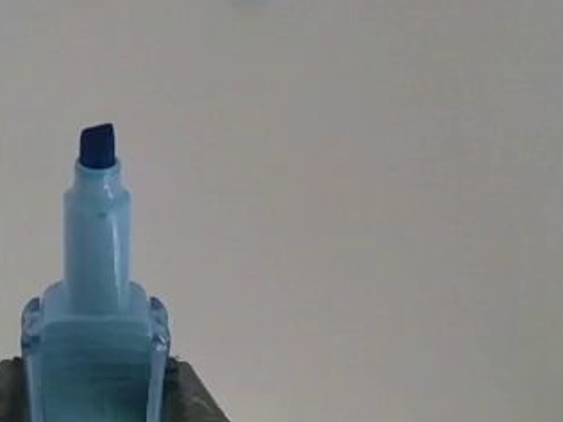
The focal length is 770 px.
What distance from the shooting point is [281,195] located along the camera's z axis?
320 mm

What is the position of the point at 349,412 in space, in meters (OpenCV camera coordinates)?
(0.030, 0.092, 0.360)

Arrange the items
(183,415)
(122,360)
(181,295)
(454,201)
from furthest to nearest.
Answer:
(454,201), (181,295), (122,360), (183,415)

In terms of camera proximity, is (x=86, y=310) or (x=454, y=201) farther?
(x=454, y=201)

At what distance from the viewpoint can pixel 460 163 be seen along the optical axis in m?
0.37

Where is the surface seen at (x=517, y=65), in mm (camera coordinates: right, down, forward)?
(101, -64, 381)

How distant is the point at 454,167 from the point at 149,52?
0.16 meters

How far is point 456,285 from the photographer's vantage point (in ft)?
1.26

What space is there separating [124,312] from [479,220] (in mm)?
282

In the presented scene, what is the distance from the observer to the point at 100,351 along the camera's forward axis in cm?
12.8

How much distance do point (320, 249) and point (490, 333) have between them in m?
0.12

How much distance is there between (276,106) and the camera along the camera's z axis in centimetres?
31.2

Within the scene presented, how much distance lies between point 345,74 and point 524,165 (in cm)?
11.4

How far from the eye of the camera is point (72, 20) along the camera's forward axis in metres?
0.26

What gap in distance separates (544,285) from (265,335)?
6.44 inches

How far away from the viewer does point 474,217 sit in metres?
0.38

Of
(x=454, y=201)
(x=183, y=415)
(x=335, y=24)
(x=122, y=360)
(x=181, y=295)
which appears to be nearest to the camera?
(x=183, y=415)

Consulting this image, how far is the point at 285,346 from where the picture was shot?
0.33 metres

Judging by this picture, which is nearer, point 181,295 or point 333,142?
point 181,295

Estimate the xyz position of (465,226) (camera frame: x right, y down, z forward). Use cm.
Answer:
(8.1, 0.8, 38.1)

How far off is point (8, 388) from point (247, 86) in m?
0.20

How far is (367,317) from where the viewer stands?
35.6cm

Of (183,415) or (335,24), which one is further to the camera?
(335,24)
